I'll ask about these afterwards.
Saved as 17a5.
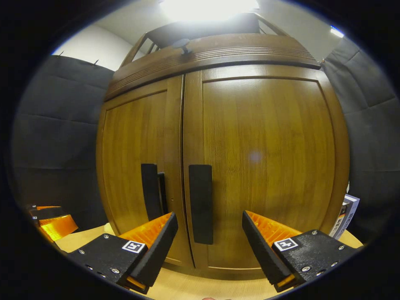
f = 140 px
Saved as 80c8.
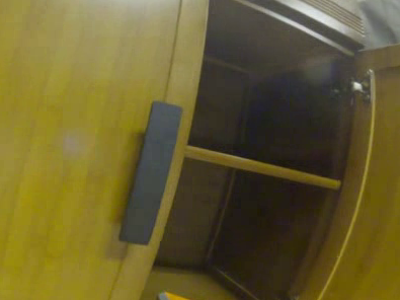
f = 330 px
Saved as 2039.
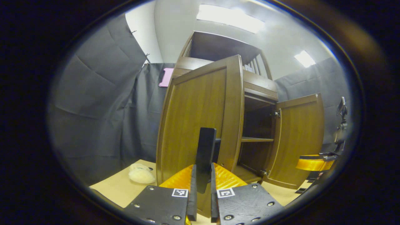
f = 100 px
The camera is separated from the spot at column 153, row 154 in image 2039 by 66.3 centimeters.
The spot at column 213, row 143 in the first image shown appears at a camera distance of 19.2 centimeters.
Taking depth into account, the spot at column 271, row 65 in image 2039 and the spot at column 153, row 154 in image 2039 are 132.9 centimeters apart.
